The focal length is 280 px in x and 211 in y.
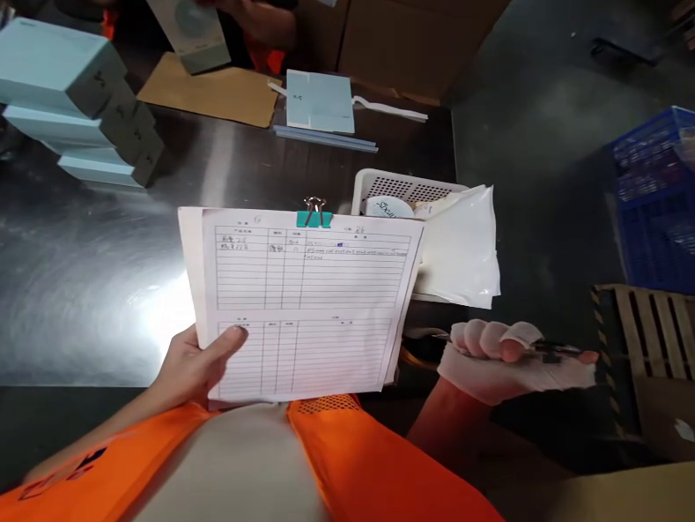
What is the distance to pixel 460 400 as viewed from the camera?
0.279 m

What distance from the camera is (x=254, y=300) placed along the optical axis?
29.0 cm

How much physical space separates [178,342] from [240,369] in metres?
0.079

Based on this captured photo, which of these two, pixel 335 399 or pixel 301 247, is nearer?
pixel 301 247

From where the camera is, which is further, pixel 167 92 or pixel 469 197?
pixel 167 92

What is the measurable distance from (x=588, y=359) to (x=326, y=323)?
0.766 ft

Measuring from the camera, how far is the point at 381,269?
0.307 m

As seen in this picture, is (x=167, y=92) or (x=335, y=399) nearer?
(x=335, y=399)

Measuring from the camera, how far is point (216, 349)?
0.935ft

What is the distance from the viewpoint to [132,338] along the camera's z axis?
0.579m

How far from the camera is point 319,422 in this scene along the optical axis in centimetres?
27.3

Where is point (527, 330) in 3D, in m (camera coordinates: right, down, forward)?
(0.162, 0.083, 0.254)

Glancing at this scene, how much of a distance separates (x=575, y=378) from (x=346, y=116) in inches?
38.32

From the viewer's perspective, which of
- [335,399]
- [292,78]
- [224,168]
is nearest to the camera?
[335,399]

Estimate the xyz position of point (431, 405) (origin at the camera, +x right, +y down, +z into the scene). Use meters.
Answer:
(0.094, 0.217, 0.316)

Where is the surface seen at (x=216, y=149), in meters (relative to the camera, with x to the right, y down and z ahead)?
(-1.136, -1.276, 2.418)

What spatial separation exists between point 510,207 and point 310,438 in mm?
2155

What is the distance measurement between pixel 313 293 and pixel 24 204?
80.5cm

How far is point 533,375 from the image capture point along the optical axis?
240 mm

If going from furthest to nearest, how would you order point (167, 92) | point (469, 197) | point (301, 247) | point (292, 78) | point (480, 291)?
point (292, 78)
point (167, 92)
point (469, 197)
point (480, 291)
point (301, 247)

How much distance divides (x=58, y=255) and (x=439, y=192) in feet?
2.923

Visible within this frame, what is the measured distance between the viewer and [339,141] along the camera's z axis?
800 mm

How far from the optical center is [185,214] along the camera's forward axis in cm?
24.4
